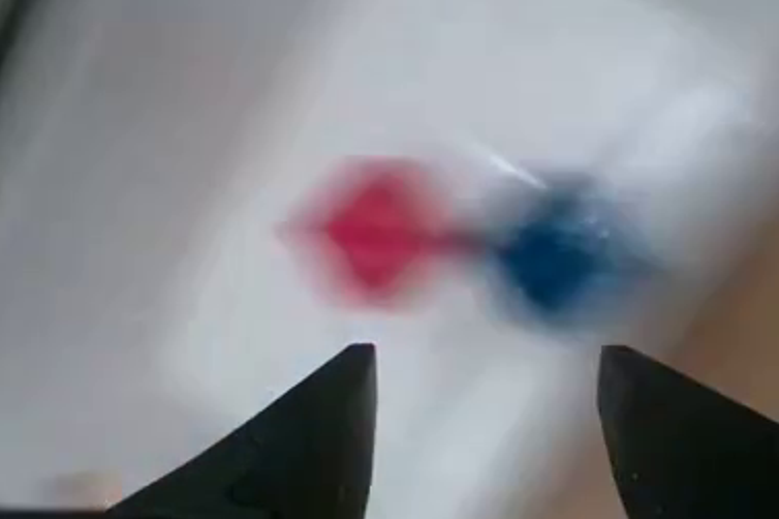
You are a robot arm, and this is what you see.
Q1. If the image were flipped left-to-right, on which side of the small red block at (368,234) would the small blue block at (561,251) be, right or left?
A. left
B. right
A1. A

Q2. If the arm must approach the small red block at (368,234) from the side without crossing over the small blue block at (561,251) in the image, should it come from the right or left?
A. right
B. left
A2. B

